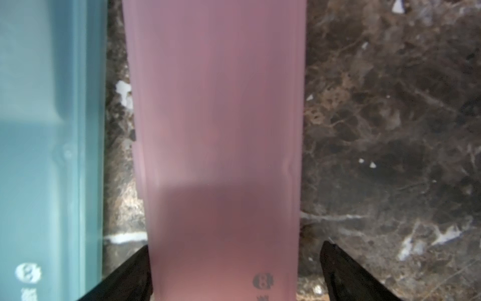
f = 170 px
The distance from the camera to the light blue case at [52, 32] comes out to 8.0 cm.
The gripper is lined up with the light blue case once it moves 8.9 cm left and 10.0 cm up.
